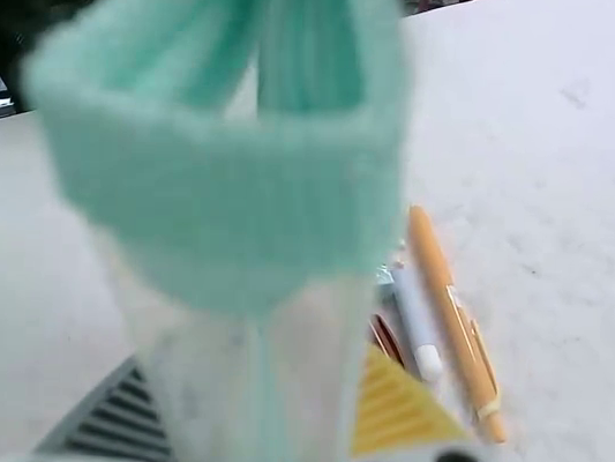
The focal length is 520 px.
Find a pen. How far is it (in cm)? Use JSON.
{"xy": [464, 335], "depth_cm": 25.2}
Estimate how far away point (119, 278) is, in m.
0.298
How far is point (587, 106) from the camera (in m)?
0.389
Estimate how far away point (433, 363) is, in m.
0.243
